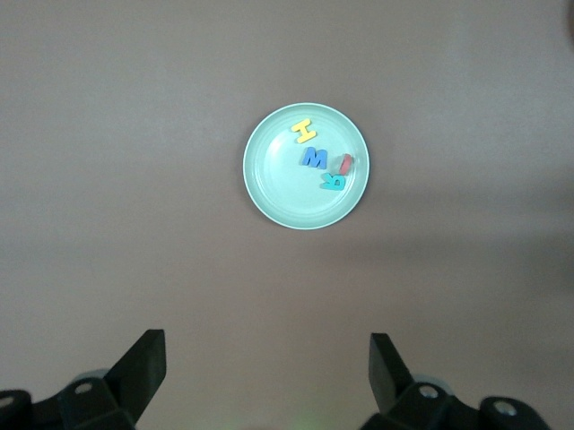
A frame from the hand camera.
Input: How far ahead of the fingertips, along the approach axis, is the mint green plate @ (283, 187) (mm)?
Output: ~424 mm
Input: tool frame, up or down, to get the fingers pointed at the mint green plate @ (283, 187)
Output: up
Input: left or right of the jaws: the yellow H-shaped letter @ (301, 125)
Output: right
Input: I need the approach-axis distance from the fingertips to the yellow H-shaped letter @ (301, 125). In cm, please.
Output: ~40.9 cm
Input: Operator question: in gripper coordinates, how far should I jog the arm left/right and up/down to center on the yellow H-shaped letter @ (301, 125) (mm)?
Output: right: 29 mm, up: 176 mm
